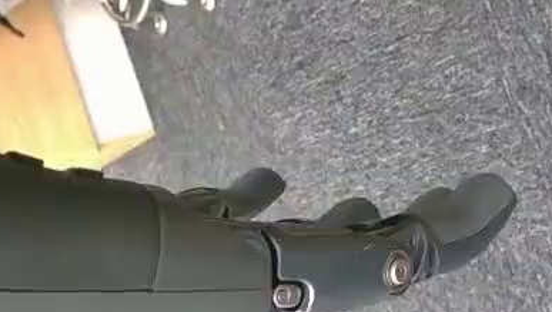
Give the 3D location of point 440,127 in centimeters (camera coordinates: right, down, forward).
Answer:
(20.5, -3.5, 75.2)

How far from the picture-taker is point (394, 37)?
30.26 inches

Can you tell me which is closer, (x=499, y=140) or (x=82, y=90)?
(x=499, y=140)

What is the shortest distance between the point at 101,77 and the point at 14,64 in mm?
165

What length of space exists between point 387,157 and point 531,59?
10.52 inches

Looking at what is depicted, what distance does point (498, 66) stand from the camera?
0.659m

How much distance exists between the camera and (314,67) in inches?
35.63

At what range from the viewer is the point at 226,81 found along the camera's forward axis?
1.098 m

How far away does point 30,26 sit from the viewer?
126.3cm

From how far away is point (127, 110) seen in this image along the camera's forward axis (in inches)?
53.38

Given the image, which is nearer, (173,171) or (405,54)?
(405,54)

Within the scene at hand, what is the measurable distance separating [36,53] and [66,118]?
142 mm

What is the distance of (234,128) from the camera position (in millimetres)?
1120

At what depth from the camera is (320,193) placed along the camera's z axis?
0.981 meters

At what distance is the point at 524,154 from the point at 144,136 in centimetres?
91.4

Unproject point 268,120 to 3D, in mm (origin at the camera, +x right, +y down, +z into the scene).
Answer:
(-10, -60, 1032)

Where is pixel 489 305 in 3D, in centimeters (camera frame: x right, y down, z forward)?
(27.2, 19.1, 77.2)

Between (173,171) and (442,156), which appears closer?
(442,156)

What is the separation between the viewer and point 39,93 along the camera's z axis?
1.270 m

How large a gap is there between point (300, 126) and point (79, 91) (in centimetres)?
55.8

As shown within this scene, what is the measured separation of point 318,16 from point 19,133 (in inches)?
27.41
